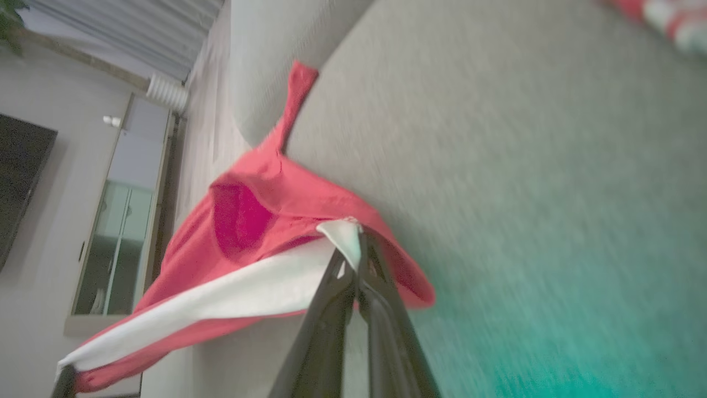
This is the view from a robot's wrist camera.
range to pixel <574, 141>:
9 cm.
distance camera to pixel <89, 190>:
214 cm.
pixel <206, 80> depth from viewpoint:
251 cm.
sensor-to-pixel <150, 208> distance:
209 cm.
3D distance between pixel <89, 190> and pixel <206, 80>:
137 cm.
distance to pixel <171, 145> minus distance to pixel <152, 267>:
78 cm.
camera-to-pixel <570, 101> distance:
9 cm.
